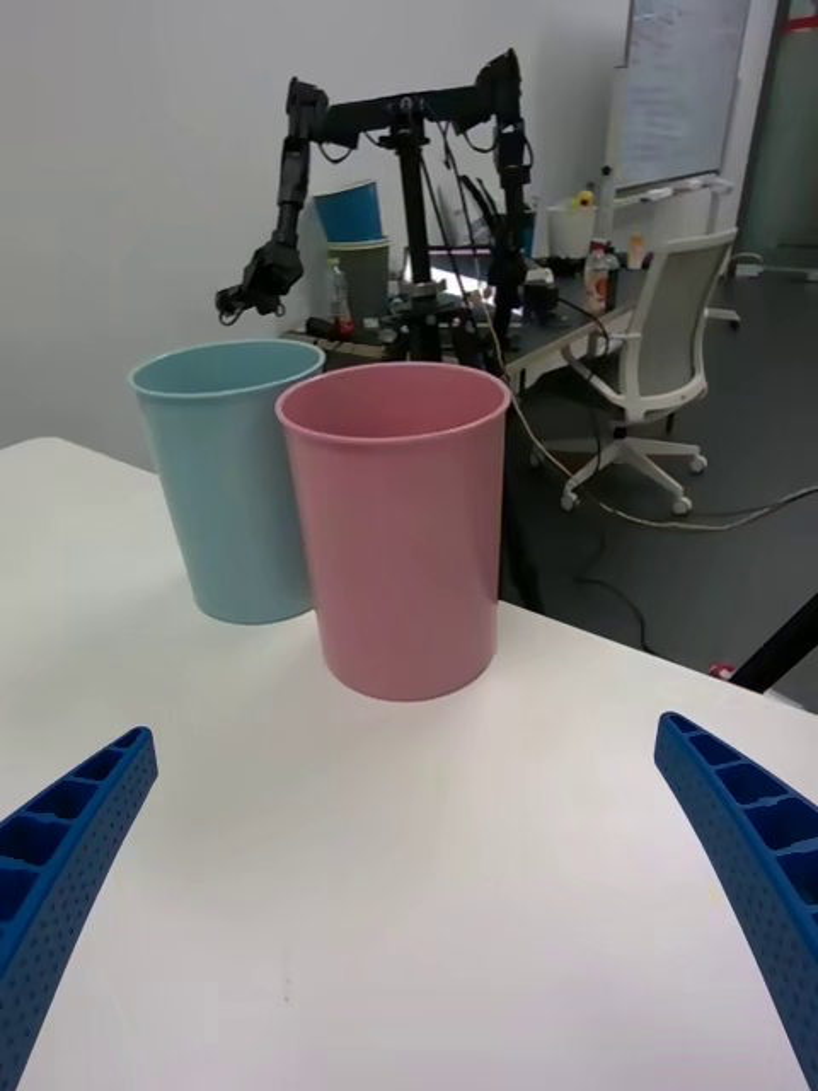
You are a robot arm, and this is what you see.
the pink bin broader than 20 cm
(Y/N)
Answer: N
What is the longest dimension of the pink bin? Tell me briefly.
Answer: It's about 26.2 cm long.
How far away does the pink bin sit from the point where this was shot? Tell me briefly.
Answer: 42.5 cm from the camera.
